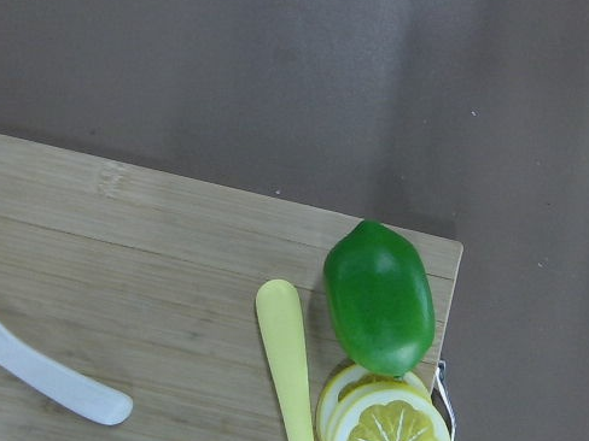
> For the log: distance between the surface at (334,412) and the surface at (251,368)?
4.7 cm
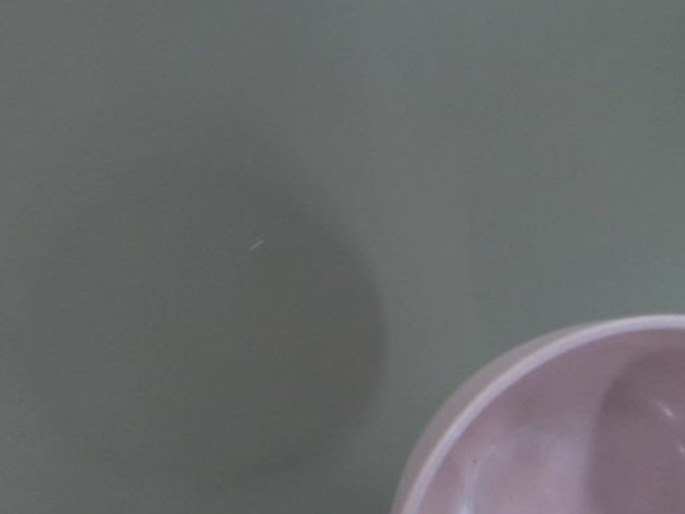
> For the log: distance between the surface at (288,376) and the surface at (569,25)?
20.2 cm
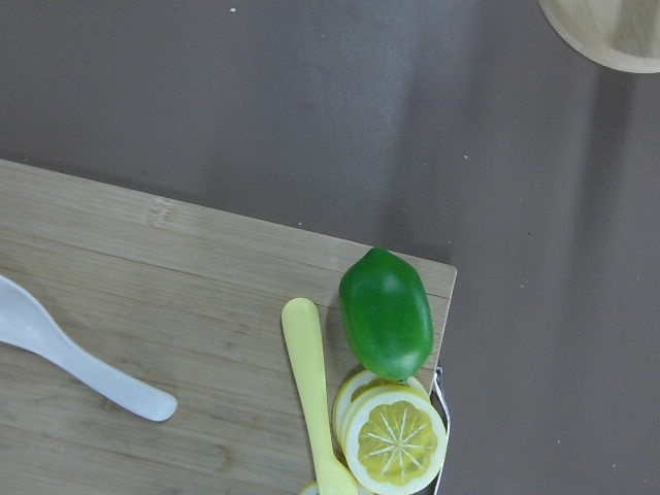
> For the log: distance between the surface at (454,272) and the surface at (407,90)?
12.4 cm
